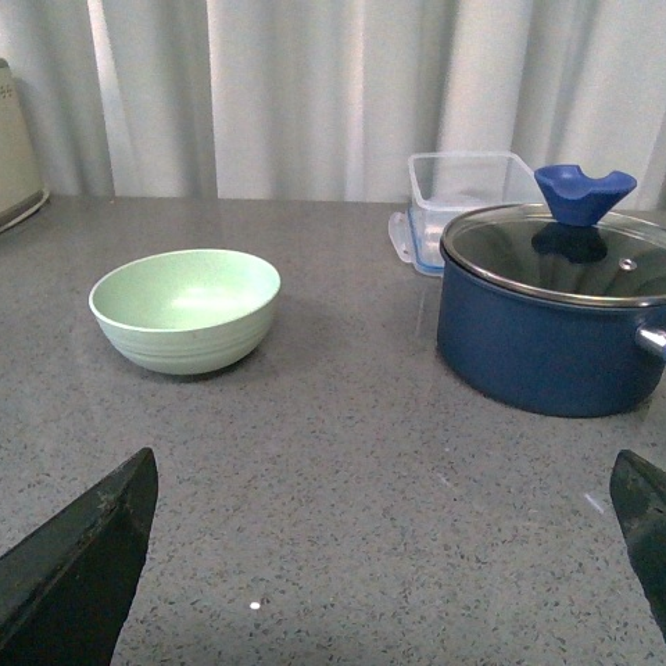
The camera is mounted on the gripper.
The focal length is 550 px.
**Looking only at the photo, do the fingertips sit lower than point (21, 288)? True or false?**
True.

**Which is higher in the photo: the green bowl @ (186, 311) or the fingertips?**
The green bowl @ (186, 311).

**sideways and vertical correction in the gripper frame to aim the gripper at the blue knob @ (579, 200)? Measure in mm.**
right: 145, down: 25

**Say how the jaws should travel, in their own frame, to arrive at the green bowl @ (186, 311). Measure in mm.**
left: 124, down: 135, forward: 324

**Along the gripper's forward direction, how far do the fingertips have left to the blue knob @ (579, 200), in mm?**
259

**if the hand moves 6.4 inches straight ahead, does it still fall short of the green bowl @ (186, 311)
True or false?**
True.

